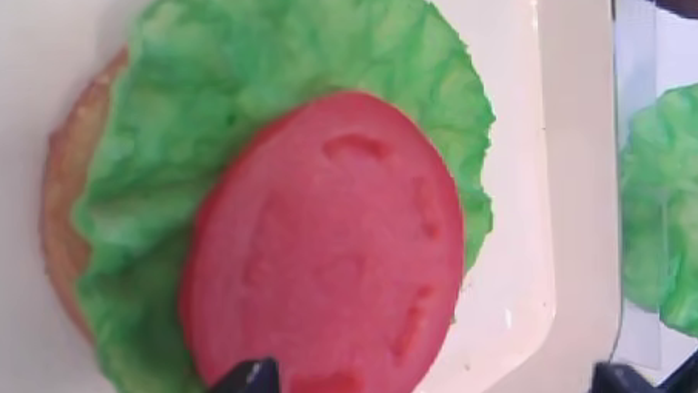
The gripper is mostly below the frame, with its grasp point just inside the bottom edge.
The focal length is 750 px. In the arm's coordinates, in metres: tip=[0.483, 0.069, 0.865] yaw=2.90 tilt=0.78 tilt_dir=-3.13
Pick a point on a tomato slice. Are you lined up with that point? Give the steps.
Tomato slice: pixel (324, 268)
Spot straight below the gripper: (257, 316)
Error right in the image ~ 0.017 m
Error up in the image ~ 0.007 m
Image right, in the arm's axes = (cos(yaw), sin(yaw)) = (cos(2.90), sin(2.90)) = (-0.971, 0.239)
Image up, in the arm's axes = (-sin(yaw), cos(yaw)) = (-0.239, -0.971)
Move = error right * image right + error up * image up = 0.017 * (-0.971, 0.239) + 0.007 * (-0.239, -0.971) = (-0.018, -0.003) m
Goal = tip + move = (0.483, 0.069) + (-0.018, -0.003) = (0.465, 0.066) m
Length of the move = sqrt((-0.018)**2 + (-0.003)**2) = 0.018 m
Lined up (within 0.02 m)? 0.018 < 0.02, so yes
